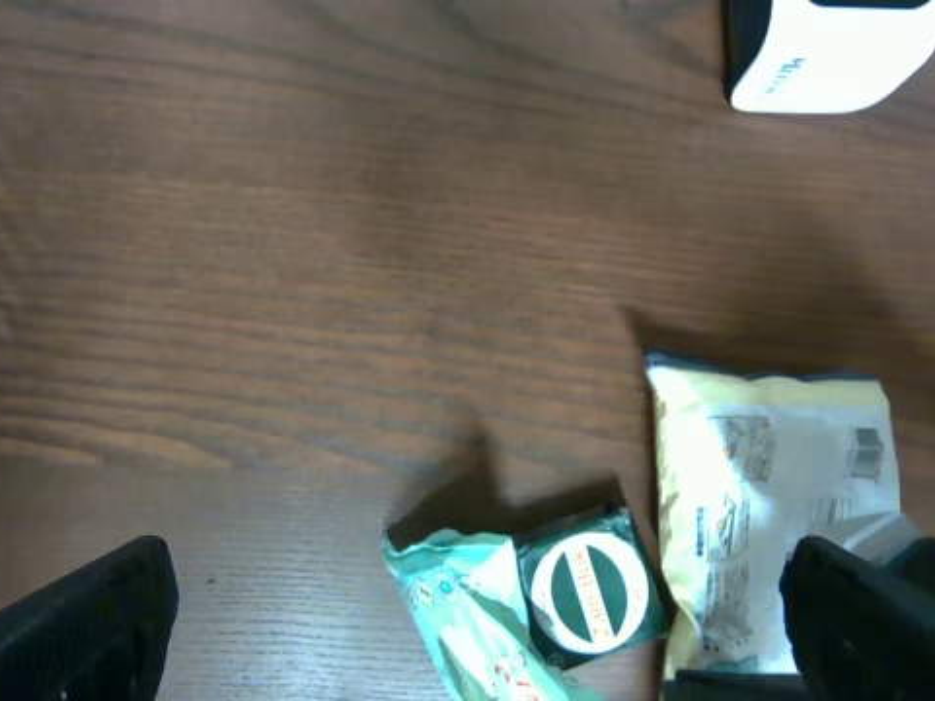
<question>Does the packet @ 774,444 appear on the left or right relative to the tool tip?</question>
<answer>Right</answer>
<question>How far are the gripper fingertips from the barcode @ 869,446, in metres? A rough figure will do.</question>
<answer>0.27m</answer>
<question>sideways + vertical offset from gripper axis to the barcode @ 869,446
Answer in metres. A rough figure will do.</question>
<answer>0.19m to the right; 0.10m down</answer>
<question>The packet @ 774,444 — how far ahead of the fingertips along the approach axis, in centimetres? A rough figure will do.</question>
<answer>16cm</answer>
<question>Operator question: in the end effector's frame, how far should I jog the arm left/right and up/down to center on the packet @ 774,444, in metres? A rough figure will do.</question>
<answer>0.13m to the right; 0.09m down</answer>
